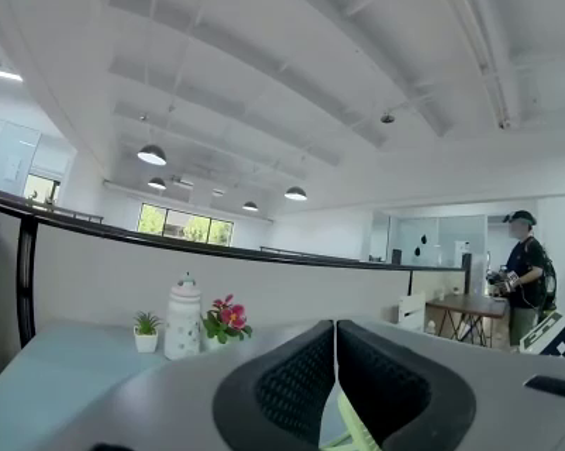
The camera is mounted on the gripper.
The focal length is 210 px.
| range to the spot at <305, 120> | 4.16 m. |
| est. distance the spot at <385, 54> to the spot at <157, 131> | 5.20 m. |
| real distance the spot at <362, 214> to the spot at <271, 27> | 4.07 m. |
